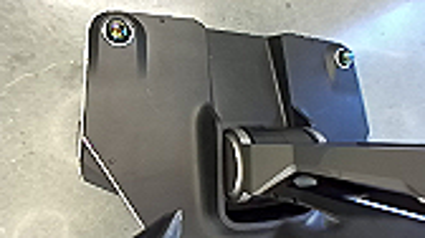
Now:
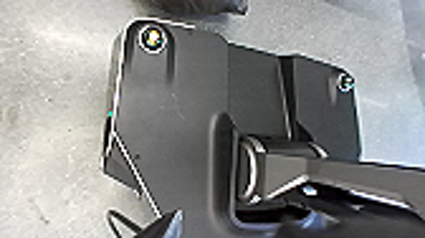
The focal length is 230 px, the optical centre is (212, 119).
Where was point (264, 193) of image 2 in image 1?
[252, 189]
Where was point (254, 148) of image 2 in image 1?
[239, 140]
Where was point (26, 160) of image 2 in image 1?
[14, 174]
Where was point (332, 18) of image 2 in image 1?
out of view
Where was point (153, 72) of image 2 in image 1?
[122, 67]
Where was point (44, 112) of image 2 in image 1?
[27, 123]
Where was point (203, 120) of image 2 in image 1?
[183, 114]
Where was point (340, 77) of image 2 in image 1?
[337, 52]
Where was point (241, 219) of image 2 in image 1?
[234, 219]
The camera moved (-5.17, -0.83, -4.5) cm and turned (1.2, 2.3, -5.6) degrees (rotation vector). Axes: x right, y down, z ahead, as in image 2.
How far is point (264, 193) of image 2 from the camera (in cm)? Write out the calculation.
In image 1: (252, 189)
Lens distortion: small
With the camera's turn undone = (252, 189) rotated by (-1.2, -2.3, 5.6) degrees = (236, 197)
Shift in x = 236 − 264 = -28 px
Pixels from centre = 236 − 212 = 24 px
Depth = (focal length × move right − pixels from centre × move ahead) ÷ shift = (230 × (-5.17) − 24 × (-4.5)) ÷ (-28) = (-1189.1 − (-108)) ÷ (-28) = -1081.1 ÷ (-28) = 38.6 cm
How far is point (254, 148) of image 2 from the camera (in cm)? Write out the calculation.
In image 1: (239, 140)
Lens distortion: small
With the camera's turn undone = (239, 140) rotated by (-1.2, -2.3, 5.6) degrees = (227, 147)
Shift in x = 227 − 254 = -27 px
Pixels from centre = 227 − 212 = 15 px
Depth = (focal length × move right − pixels from centre × move ahead) ÷ shift = (230 × (-5.17) − 15 × (-4.5)) ÷ (-27) = (-1189.1 − (-67.5)) ÷ (-27) = -1121.6 ÷ (-27) = 41.5 cm
